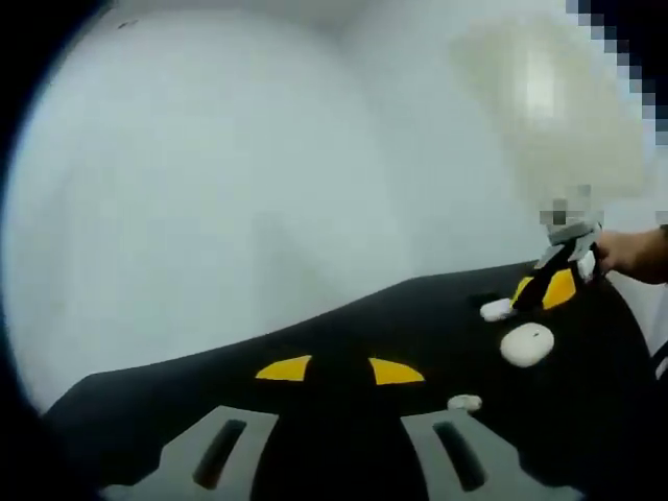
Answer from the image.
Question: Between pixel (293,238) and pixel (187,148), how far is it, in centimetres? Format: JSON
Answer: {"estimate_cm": 42.1}

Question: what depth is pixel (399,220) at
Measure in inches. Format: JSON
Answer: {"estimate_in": 35.9}

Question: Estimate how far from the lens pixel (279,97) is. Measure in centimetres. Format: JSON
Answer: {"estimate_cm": 63.7}

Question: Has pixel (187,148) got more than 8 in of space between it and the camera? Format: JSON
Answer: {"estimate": true}

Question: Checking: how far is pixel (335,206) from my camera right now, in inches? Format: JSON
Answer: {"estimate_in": 28.7}

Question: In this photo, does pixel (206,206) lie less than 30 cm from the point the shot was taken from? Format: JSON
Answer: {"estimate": false}

